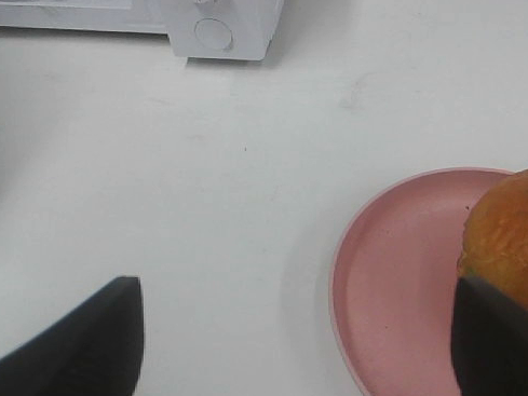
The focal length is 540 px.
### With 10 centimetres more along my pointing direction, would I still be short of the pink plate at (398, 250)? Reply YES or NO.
YES

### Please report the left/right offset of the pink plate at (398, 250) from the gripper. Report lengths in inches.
3.1 right

